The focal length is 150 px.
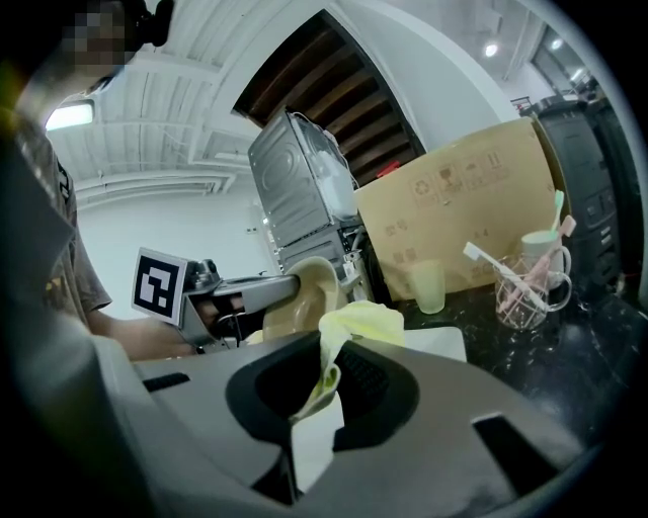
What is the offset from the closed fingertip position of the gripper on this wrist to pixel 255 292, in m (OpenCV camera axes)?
(-0.069, -0.012, 0.049)

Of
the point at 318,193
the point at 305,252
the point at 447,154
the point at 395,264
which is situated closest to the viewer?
the point at 447,154

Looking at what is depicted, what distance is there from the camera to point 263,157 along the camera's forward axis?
2.862ft

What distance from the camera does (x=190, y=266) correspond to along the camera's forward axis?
0.425ft

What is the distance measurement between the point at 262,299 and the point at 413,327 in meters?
0.28

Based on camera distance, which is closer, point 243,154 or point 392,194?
point 392,194

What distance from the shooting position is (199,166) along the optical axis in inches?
56.76

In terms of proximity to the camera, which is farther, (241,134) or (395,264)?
(241,134)

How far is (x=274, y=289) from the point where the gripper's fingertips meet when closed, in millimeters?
84

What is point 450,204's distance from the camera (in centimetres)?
27.0

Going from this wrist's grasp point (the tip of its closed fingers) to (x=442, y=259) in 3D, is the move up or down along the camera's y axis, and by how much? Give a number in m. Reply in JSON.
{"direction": "up", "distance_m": 0.044}

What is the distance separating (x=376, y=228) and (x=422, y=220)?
115 mm

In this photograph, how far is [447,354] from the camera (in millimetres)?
168

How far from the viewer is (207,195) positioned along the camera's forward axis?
6.245ft

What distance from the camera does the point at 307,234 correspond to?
2.728 feet

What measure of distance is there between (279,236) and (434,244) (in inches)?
33.73

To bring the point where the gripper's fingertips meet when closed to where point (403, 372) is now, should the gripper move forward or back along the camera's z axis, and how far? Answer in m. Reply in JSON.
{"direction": "back", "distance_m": 0.056}

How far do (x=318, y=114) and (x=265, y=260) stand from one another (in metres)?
2.18

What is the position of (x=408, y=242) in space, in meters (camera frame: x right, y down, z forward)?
(0.203, -0.033, 0.346)

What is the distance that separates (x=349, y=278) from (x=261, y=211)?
2.71 meters

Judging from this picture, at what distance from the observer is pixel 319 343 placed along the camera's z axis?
0.312ft

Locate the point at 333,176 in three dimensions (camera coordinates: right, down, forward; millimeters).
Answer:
(43, -427, 767)

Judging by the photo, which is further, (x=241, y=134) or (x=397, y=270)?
(x=241, y=134)

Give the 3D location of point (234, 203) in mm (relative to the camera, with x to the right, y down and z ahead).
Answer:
(-1511, -860, 2242)

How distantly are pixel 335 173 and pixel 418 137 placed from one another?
1.57m

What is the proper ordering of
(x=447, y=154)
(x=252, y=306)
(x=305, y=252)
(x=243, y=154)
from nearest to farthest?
1. (x=252, y=306)
2. (x=447, y=154)
3. (x=305, y=252)
4. (x=243, y=154)

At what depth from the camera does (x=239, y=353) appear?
0.202ft
